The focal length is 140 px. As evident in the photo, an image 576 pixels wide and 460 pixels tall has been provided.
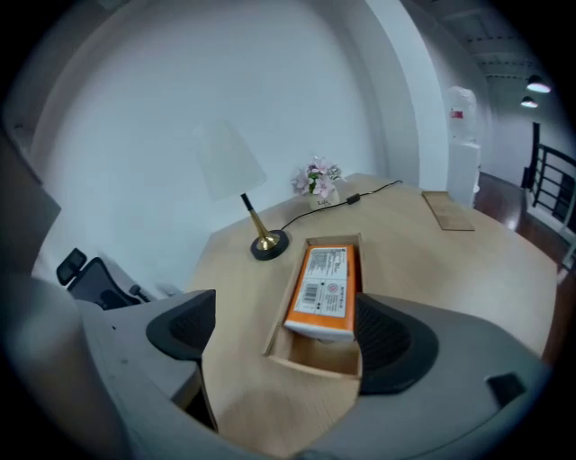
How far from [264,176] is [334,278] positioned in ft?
0.891

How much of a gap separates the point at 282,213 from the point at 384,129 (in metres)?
0.869

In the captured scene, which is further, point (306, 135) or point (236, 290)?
point (306, 135)

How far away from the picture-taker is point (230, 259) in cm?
45.8

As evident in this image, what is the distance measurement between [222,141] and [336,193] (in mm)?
408

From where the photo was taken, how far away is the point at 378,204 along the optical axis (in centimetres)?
41.7

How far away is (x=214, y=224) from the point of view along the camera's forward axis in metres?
0.705

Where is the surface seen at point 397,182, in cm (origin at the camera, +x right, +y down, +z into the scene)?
(48.2, -20.2, 49.1)

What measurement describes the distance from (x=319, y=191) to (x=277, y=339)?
391 millimetres

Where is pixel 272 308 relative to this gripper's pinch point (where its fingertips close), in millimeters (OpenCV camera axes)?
(-27, 115, 152)

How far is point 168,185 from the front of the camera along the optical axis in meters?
0.551

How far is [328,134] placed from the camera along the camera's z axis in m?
0.623

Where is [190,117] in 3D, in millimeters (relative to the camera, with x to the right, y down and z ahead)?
(-459, -522, 444)

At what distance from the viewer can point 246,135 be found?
0.550m

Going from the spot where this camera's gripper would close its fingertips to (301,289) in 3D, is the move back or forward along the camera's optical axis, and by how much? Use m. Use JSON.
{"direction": "forward", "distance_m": 0.087}

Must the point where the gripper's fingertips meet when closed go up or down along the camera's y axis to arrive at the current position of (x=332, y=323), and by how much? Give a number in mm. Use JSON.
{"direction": "down", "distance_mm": 62}

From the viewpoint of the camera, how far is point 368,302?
64 mm

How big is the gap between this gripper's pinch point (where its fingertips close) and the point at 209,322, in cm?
5.8

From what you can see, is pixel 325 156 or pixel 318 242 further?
pixel 325 156

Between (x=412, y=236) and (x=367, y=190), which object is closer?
(x=412, y=236)

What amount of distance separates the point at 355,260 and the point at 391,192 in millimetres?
424

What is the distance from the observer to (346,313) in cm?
14.4

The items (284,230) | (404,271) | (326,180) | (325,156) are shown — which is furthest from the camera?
(325,156)

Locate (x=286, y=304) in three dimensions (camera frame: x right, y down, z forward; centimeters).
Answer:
(-0.3, 11.1, 18.4)

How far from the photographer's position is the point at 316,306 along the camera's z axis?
16.3 cm

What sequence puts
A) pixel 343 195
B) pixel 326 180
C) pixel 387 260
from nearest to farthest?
pixel 387 260
pixel 326 180
pixel 343 195

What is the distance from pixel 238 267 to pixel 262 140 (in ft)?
1.874
